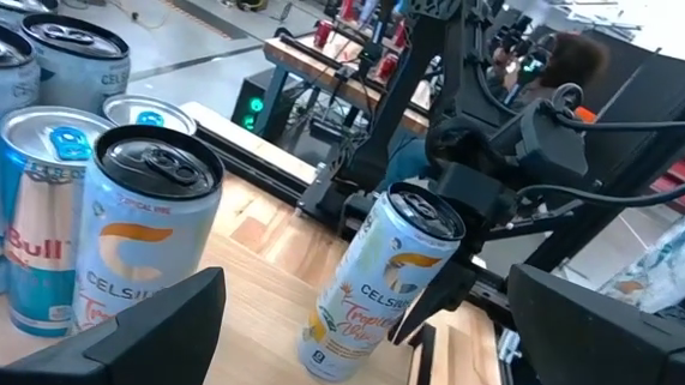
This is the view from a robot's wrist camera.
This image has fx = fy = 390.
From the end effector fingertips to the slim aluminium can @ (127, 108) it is 20 centimetres.
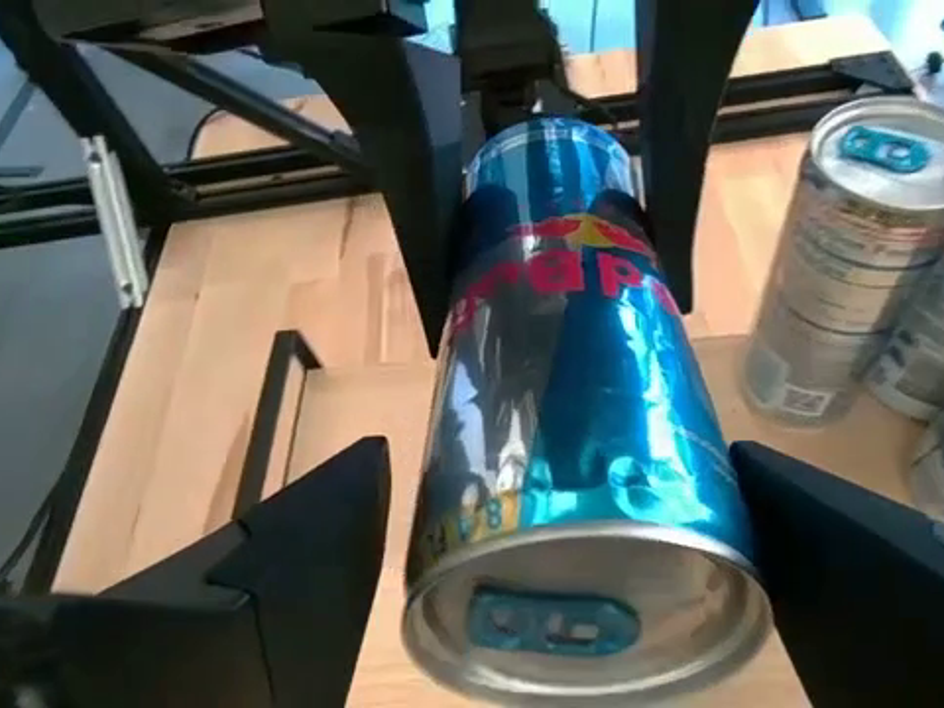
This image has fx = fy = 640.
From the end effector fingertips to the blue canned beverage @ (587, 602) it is 3 centimetres.
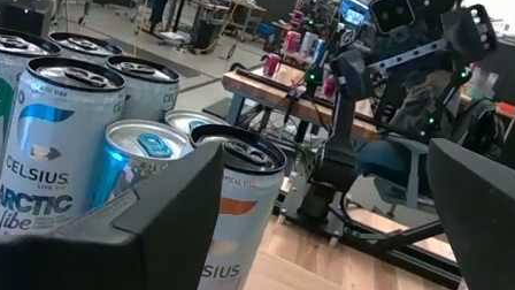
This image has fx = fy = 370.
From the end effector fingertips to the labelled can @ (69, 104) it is 16 centimetres.
